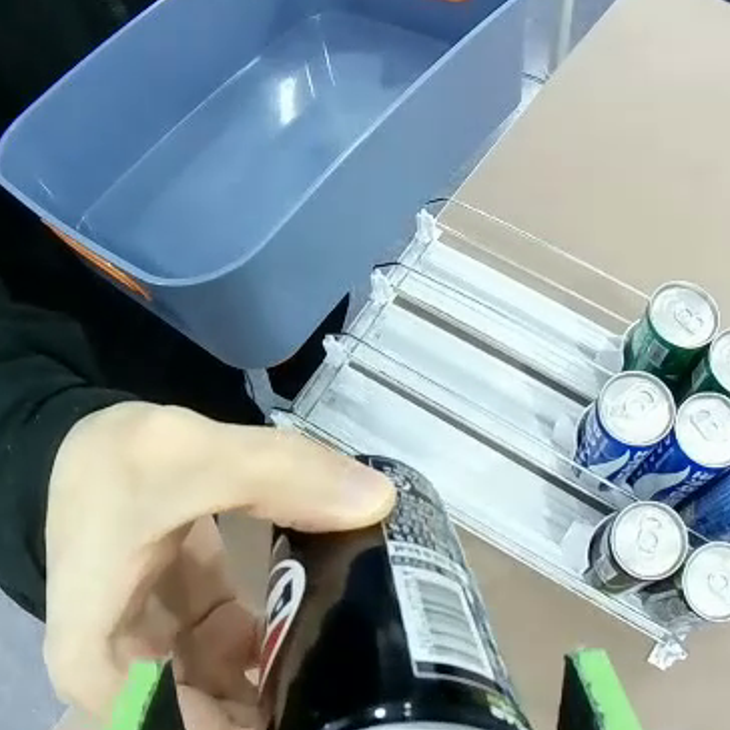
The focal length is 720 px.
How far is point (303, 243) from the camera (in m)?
0.30
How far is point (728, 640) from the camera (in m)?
0.53
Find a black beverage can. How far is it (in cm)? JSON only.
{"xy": [402, 698], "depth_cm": 10.8}
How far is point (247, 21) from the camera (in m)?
0.42
